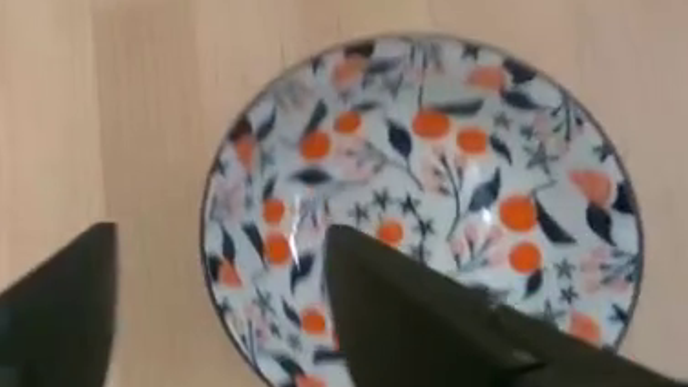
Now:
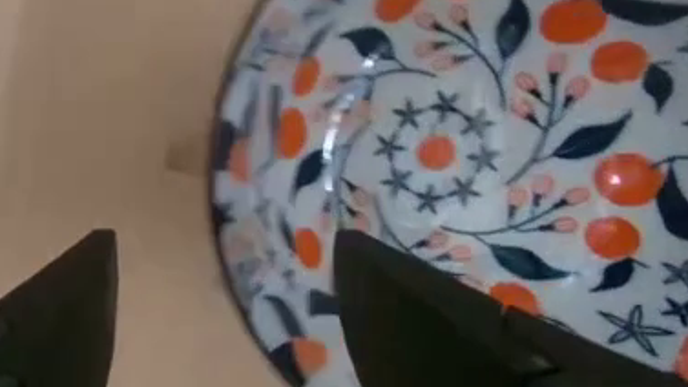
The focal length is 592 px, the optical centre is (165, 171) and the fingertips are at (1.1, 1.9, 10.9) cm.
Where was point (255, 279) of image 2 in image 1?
[256, 343]
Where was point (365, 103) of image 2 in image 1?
[326, 213]
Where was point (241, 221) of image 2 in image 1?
[239, 309]
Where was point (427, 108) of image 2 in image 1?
[370, 204]
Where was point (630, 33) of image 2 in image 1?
[466, 122]
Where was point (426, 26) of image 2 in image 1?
[344, 154]
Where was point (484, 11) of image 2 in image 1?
[376, 134]
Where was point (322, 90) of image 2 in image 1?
[290, 215]
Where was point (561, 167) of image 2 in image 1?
[476, 217]
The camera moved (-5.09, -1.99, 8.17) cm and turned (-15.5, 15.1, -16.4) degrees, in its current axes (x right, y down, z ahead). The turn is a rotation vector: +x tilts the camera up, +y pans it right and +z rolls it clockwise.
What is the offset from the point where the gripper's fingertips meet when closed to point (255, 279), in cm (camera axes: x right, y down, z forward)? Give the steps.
Same point in image 1: (256, 343)
Lens distortion: small
Corrected for the turn = (256, 343) rotated by (15.5, -15.1, 16.4) degrees = (72, 175)
Shift in x = 72 - 255 = -183 px
Pixels from centre = 72 - 165 = -93 px
Depth = (focal length * move right - pixels from centre * move ahead) / shift = (592 * (-5.09) - (-93) * 8.17) / (-183) = (-3013.28 - (-759.81)) / (-183) = -2253.47 / (-183) = 12.3 cm
Right of the camera = (x - centre x) * depth / focal length = (255 - 165) * 12.3 / 592 = 1.9 cm
Down from the camera = (y - centre y) * depth / focal length = (279 - 171) * 12.3 / 592 = 2.2 cm
Offset = (right, down, depth) - fingertips = (1.9, 2.2, 12.3) - (1.1, 1.9, 10.9) = (0.8, 0.3, 1.4) cm
If I closed now, would that point be between the fingertips? maybe
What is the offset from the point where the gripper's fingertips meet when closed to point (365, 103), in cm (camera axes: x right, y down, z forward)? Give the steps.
Same point in image 1: (326, 213)
Lens distortion: small
Corrected for the turn = (326, 213) rotated by (15.5, -15.1, 16.4) degrees = (173, 75)
Shift in x = 173 - 365 = -192 px
Pixels from centre = 173 - 165 = 8 px
Depth = (focal length * move right - pixels from centre * move ahead) / shift = (592 * (-5.09) - 8 * 8.17) / (-192) = (-3013.28 - 65.36) / (-192) = -3078.64 / (-192) = 16.0 cm
Right of the camera = (x - centre x) * depth / focal length = (365 - 165) * 16.0 / 592 = 5.4 cm
Down from the camera = (y - centre y) * depth / focal length = (103 - 171) * 16.0 / 592 = -1.8 cm
Offset = (right, down, depth) - fingertips = (5.4, -1.8, 16.0) - (1.1, 1.9, 10.9) = (4.3, -3.7, 5.1) cm
If I closed now, would that point be between the fingertips? no
